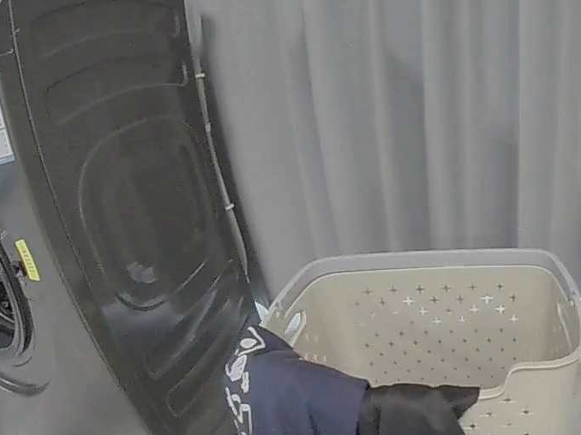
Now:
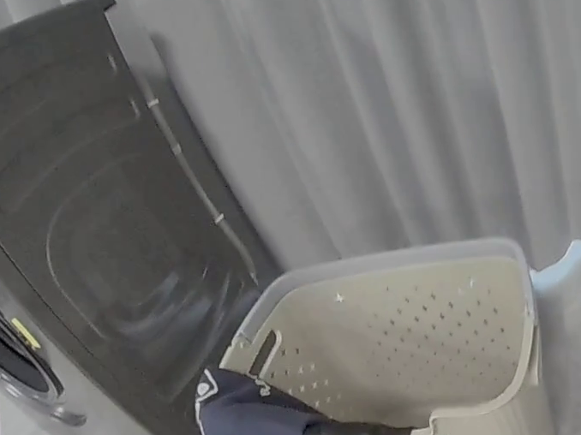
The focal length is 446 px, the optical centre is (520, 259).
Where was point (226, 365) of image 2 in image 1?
[267, 328]
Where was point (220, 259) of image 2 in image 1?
[216, 256]
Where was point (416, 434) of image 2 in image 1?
[486, 392]
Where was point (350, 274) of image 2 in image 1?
[385, 268]
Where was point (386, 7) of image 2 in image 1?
[437, 46]
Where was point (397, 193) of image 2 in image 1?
[396, 219]
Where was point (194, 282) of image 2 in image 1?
[197, 262]
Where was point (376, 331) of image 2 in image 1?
[392, 331]
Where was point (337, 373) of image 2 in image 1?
[341, 371]
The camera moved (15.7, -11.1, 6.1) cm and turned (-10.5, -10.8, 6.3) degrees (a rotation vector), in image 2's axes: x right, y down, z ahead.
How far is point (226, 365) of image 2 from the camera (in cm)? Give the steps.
Same point in image 1: (267, 328)
Lens distortion: too large to triangulate
Depth ≈ 47.5 cm
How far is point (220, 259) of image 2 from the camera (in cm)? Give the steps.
Same point in image 1: (216, 256)
Lens distortion: too large to triangulate
Depth ≈ 75.4 cm
